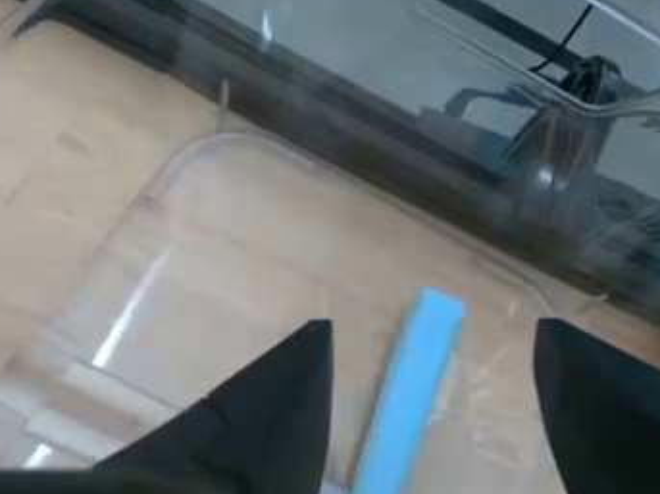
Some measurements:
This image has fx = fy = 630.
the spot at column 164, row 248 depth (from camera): 0.190 metres.
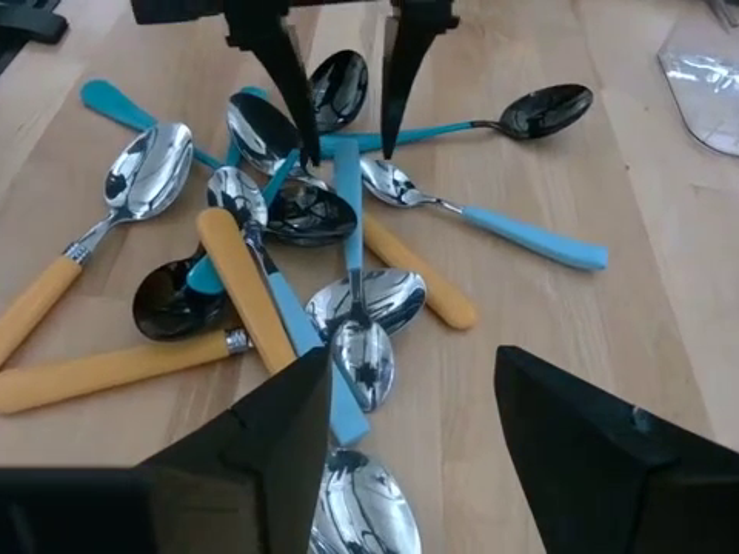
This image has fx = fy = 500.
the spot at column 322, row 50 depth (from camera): 0.369 metres.
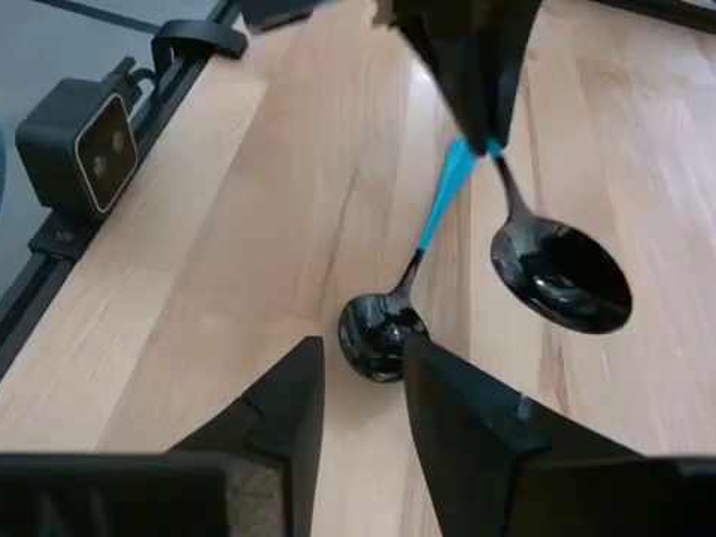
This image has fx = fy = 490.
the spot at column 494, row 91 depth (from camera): 0.210 metres.
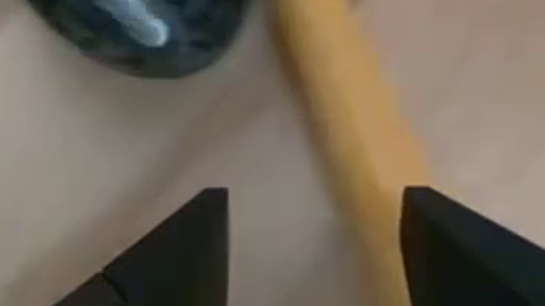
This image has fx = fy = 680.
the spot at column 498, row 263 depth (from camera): 0.079 metres.
